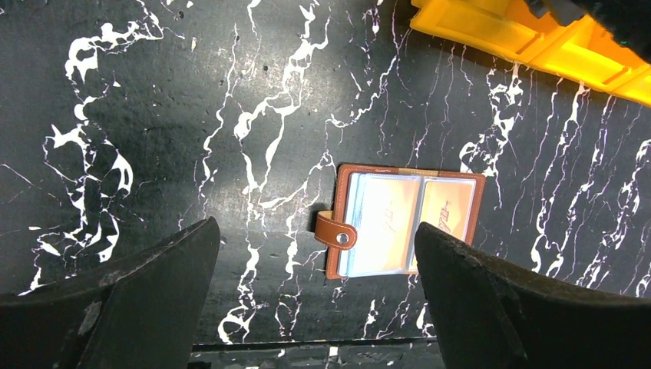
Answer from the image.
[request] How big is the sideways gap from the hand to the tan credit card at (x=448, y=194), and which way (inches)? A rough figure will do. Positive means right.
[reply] +5
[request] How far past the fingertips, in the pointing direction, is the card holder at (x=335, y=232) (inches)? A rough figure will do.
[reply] 2
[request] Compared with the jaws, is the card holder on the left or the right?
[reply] right
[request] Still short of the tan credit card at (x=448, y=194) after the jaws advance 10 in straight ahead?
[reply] No
